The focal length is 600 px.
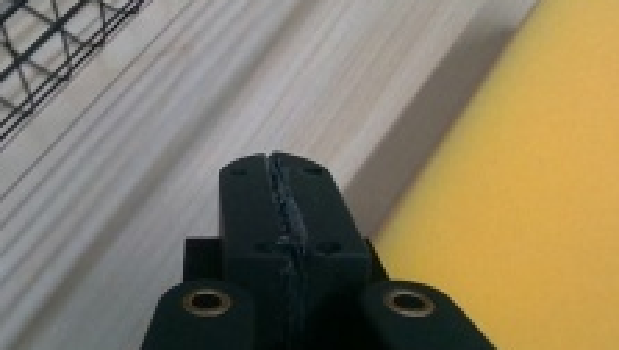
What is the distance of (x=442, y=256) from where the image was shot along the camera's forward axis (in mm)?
112

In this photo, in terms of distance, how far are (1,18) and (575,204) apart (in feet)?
0.443

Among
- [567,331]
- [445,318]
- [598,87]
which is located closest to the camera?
[445,318]

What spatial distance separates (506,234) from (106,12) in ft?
0.367

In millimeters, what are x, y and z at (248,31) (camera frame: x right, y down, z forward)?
(-17, -39, 162)

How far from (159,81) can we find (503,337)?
0.316 ft

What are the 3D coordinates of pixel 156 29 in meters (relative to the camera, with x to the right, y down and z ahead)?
(-0.041, -0.039, 0.156)

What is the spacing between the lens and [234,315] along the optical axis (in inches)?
2.64

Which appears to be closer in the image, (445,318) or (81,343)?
(445,318)

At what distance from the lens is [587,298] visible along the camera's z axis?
0.376 ft

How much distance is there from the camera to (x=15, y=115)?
0.451 feet

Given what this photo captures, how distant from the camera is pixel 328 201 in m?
0.090

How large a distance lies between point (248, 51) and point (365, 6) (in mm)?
37

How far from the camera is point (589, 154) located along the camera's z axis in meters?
0.128

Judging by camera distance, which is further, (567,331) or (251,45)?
(251,45)

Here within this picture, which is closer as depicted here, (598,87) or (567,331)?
(567,331)

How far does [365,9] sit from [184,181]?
74 millimetres

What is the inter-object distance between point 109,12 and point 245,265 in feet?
0.351

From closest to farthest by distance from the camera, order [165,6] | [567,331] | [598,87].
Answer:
[567,331], [598,87], [165,6]

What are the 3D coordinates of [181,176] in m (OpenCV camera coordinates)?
(-0.030, 0.000, 0.140)

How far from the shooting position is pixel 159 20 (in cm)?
15.8

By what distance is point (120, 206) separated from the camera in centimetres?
13.3

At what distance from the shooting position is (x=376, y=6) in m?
0.174
